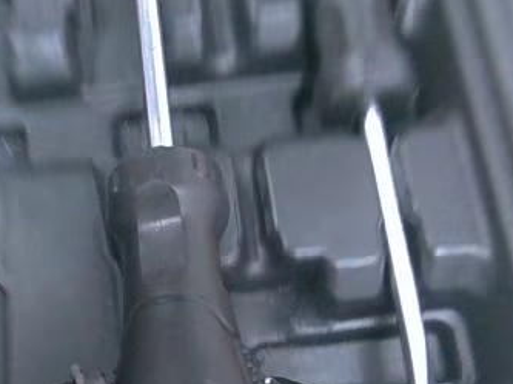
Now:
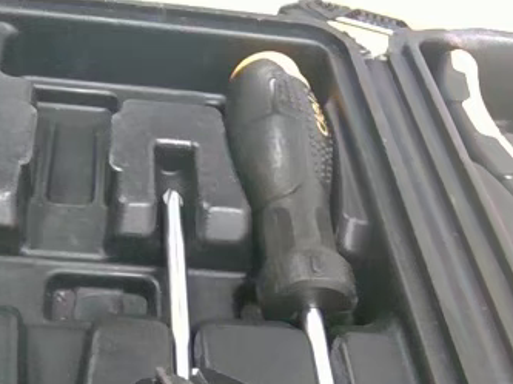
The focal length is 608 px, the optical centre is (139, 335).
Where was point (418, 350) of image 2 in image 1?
[477, 142]
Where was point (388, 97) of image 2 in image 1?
out of view
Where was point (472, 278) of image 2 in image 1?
out of view
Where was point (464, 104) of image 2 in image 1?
out of view
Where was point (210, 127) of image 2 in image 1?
out of view
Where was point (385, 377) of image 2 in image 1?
[443, 173]
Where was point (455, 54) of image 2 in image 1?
out of view
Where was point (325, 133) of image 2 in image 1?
out of view
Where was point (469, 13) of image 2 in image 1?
out of view
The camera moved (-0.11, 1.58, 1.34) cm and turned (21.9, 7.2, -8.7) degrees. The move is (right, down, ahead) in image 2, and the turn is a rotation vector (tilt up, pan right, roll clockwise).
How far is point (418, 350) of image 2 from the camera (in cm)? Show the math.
Same point in image 1: (477, 142)
Lens distortion: too large to triangulate
Depth ≈ 11.2 cm
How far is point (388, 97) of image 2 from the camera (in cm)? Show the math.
Same point in image 1: out of view, so can't triangulate
Depth ≈ 15.3 cm
